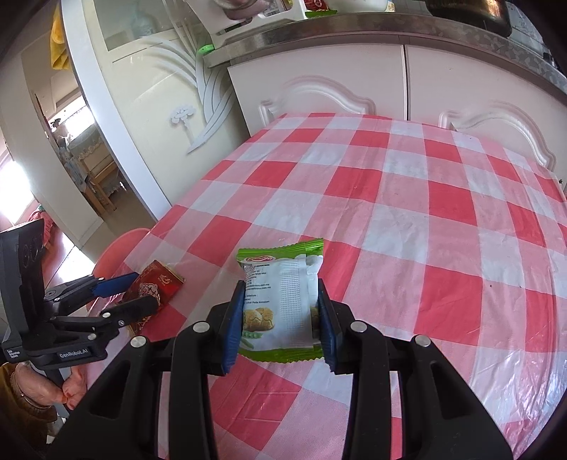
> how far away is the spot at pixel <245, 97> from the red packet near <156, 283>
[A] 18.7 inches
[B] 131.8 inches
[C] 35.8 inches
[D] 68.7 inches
A
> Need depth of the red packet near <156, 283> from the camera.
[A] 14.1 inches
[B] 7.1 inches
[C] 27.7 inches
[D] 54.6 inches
B
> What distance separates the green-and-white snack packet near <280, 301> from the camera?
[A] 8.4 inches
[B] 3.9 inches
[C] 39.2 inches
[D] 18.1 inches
B
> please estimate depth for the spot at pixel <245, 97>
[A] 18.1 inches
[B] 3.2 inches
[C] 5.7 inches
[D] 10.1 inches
A
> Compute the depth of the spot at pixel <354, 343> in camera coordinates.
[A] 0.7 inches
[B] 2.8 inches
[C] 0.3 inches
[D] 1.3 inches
B
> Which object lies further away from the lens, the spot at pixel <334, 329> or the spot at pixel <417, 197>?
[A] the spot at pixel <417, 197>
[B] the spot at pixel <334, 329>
A
